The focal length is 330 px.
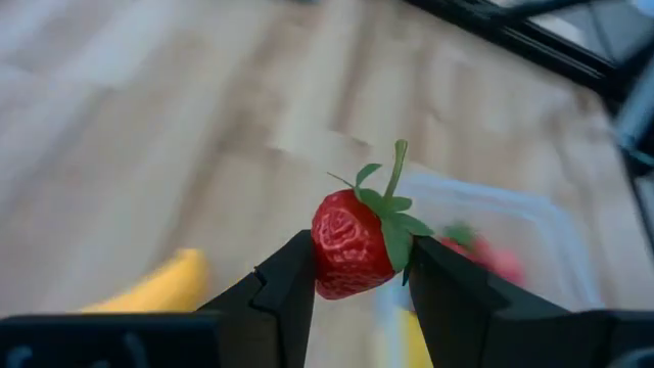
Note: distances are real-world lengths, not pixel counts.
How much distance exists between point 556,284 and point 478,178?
12.7 cm

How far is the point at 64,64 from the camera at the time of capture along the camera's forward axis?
0.885 feet

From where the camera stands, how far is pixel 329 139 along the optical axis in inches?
12.55

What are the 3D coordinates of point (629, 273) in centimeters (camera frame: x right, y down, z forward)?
(32.9, 9.5, 35.9)

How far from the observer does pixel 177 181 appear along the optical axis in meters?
0.25

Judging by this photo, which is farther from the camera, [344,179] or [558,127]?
[558,127]

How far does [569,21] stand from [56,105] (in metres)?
0.75

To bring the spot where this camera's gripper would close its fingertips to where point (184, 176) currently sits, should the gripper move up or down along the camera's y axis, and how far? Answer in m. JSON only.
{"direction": "up", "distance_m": 0.028}

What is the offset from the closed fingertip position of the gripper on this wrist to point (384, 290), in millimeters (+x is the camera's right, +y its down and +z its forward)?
(34, 64, 154)

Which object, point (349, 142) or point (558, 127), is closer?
point (349, 142)

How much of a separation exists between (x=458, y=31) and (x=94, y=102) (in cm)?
46.9

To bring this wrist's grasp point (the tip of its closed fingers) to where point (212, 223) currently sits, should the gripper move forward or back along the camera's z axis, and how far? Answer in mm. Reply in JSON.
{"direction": "forward", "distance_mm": 138}

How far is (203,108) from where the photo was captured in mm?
292

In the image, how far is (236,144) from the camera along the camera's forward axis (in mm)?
285

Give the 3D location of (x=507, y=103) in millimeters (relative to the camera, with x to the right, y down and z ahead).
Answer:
(236, -111, 437)

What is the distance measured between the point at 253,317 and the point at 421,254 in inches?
2.13

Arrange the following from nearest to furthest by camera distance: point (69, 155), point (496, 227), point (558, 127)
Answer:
point (69, 155)
point (496, 227)
point (558, 127)

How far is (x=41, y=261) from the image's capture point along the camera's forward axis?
204 mm

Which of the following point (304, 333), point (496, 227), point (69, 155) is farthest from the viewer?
point (496, 227)

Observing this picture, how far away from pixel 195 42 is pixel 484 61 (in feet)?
1.26

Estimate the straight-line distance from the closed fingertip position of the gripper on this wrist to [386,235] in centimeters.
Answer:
1.5

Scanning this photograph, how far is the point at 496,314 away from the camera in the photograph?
0.06 metres

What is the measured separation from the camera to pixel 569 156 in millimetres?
424

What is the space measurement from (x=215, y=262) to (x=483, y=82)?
406 millimetres

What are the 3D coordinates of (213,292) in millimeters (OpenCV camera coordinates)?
(-80, 72, 225)

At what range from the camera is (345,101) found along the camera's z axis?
13.72 inches
